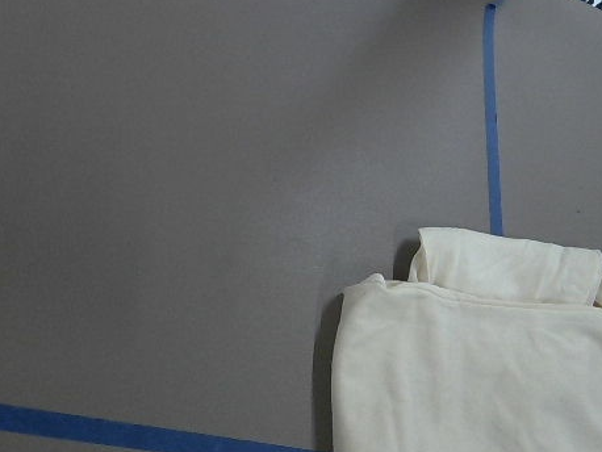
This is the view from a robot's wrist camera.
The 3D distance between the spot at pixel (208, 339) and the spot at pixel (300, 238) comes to 7.5 cm.
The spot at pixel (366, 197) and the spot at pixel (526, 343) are 12.9 cm apart.
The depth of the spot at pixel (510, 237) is 39.5 cm.
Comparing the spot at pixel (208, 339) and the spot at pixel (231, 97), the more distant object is the spot at pixel (231, 97).
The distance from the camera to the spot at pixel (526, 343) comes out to 36.7 cm.
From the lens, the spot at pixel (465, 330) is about 35.3 cm away.
